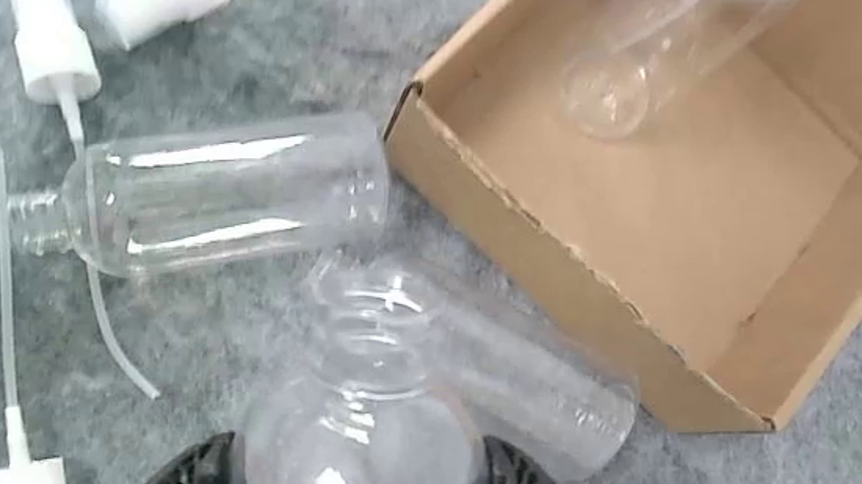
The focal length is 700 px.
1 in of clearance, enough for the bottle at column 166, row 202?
No.
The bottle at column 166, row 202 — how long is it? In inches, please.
Approx. 5.1 in.
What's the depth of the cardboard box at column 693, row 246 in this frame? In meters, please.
Approx. 0.285 m.
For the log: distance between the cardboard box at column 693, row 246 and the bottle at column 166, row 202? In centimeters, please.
Approx. 20.4 cm.
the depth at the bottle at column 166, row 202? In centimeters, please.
Approx. 24.0 cm.
